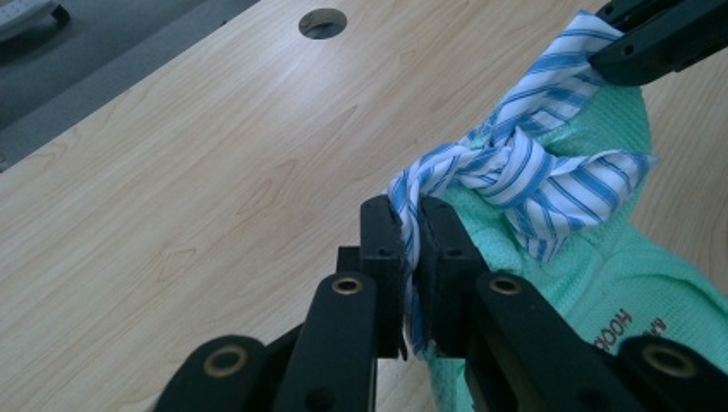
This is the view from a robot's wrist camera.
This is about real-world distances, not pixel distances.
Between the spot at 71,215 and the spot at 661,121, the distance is 46 cm.
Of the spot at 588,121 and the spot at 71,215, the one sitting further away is the spot at 71,215.
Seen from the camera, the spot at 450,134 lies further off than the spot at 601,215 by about 19 cm.
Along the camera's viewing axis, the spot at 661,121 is 29 cm out.
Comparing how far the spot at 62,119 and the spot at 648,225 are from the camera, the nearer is the spot at 648,225.
